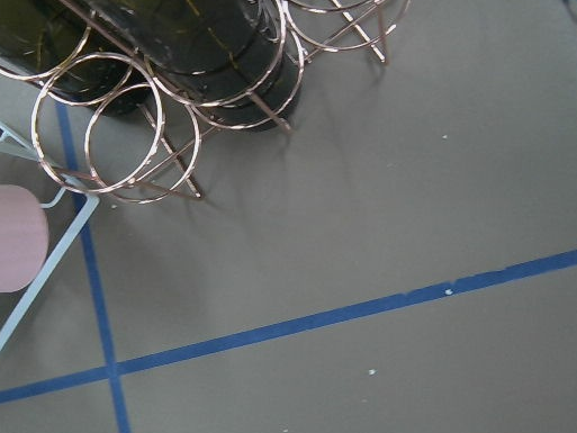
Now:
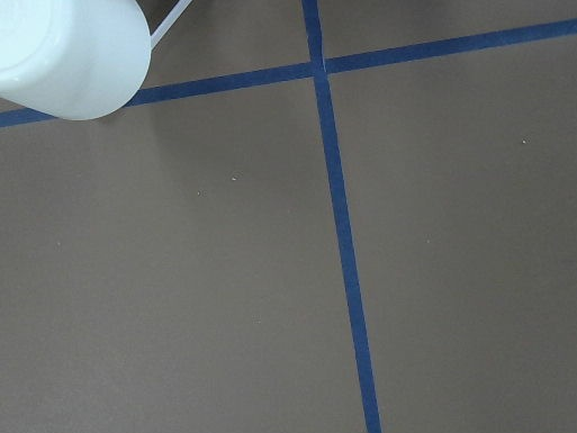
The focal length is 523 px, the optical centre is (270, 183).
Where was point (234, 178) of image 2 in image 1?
out of view
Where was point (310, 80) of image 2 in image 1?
[107, 381]
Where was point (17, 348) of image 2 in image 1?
out of view
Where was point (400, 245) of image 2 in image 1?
out of view
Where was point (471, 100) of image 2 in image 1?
[235, 393]
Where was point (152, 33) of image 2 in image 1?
out of view
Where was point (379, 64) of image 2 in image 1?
[158, 365]
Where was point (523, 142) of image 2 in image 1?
[285, 430]
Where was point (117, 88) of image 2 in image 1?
out of view
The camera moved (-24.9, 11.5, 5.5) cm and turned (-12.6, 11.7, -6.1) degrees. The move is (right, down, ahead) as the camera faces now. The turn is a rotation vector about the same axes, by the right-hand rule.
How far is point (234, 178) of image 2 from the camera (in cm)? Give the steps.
In image 1: out of view, so can't triangulate
Estimated depth ≈ 34.9 cm
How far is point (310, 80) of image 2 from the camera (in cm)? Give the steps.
In image 1: (107, 381)
Lens distortion: small
Corrected for the turn = (107, 381) rotated by (12.6, -11.7, 6.1) degrees = (-22, 245)
Parallax in x = -22 - 310 = -332 px
Pixels from centre = -22 - 270 = -292 px
Depth = (focal length · move right - pixels from centre · move ahead) / parallax = (523 · (-24.9) - (-292) · 5.5) / (-332) = (-13022.7 - (-1606)) / (-332) = -11416.7 / (-332) = 34.4 cm
